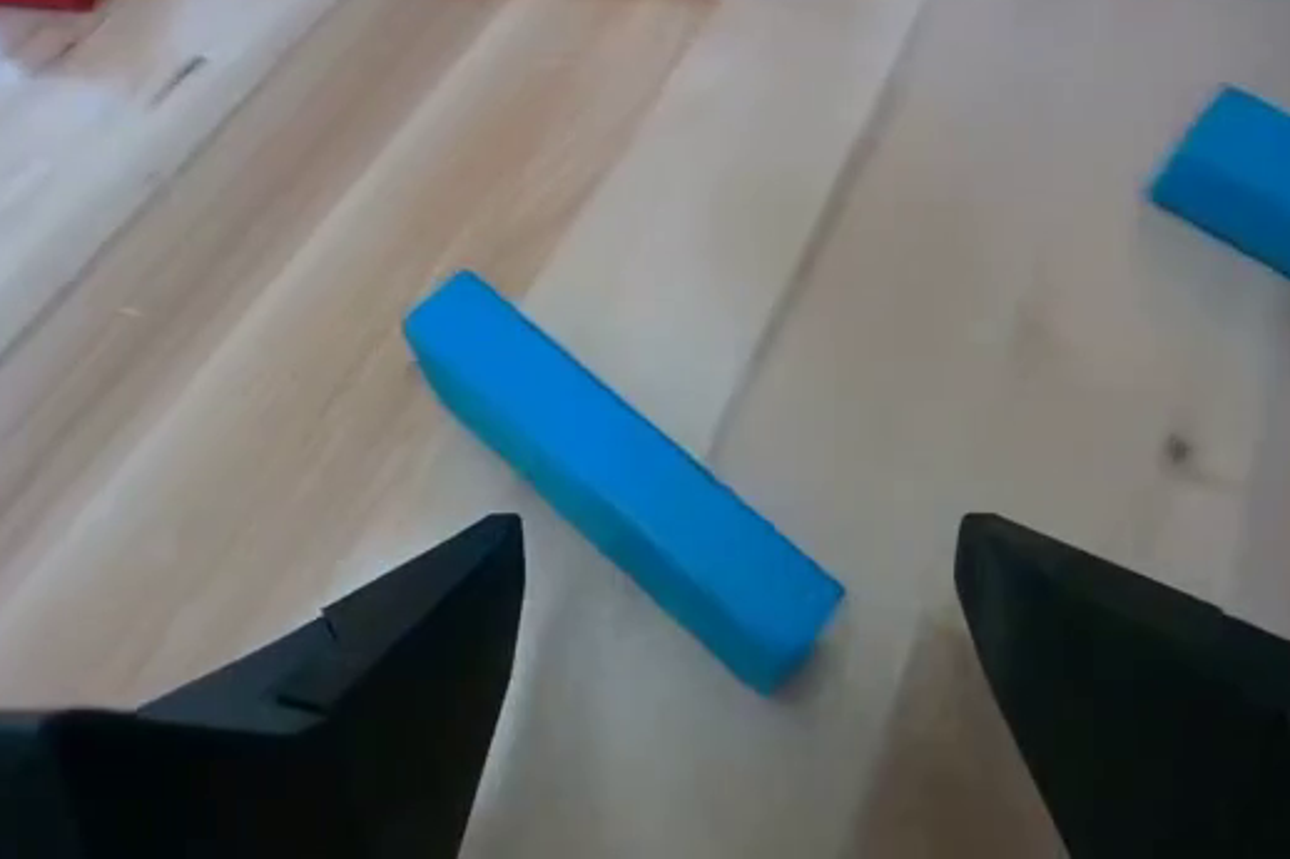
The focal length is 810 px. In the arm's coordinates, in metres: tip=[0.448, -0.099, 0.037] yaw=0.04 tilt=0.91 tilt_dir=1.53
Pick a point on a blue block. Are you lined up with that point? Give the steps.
Blue block: pixel (616, 511)
Going straight down, the gripper lands at: (736, 559)
Gap right in the image: about -0.017 m
Gap up in the image: about 0.006 m
Image right, in the arm's axes = (cos(yaw), sin(yaw)) = (cos(0.04), sin(0.04)) = (0.999, 0.040)
Image up, in the arm's axes = (-sin(yaw), cos(yaw)) = (-0.040, 0.999)
Move = gap right * image right + gap up * image up = -0.017 * (0.999, 0.040) + 0.006 * (-0.040, 0.999) = (-0.017, 0.005) m
Target = tip + move = (0.448, -0.099) + (-0.017, 0.005) = (0.431, -0.094) m
Length of the move = sqrt((-0.017)^2 + 0.005^2) = 0.018 m
Lined up (within 0.02 m)? 0.018 < 0.02, so yes
